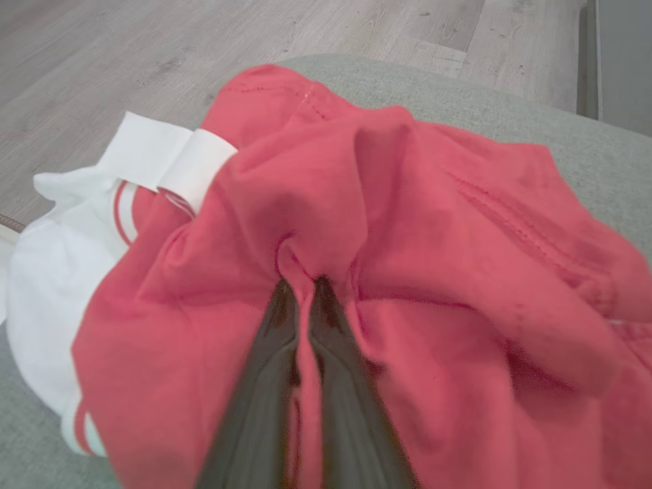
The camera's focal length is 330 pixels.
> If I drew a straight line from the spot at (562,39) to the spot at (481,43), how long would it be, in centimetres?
26.4 centimetres
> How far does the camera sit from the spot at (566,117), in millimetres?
221 millimetres
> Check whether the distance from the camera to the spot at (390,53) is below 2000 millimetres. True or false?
true
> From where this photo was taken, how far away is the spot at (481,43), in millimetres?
958 millimetres
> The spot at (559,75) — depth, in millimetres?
906 millimetres
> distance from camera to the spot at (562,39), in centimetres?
100.4 centimetres
